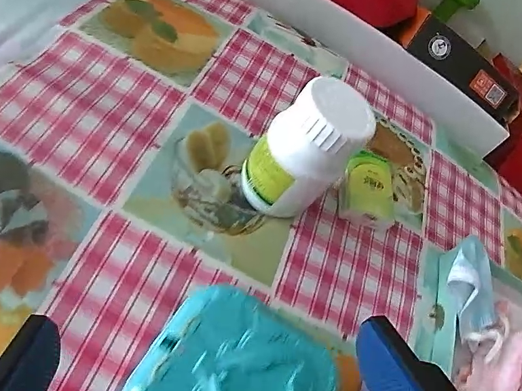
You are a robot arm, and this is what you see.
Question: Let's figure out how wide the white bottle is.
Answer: 5.7 centimeters

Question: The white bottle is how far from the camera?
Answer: 25.6 centimeters

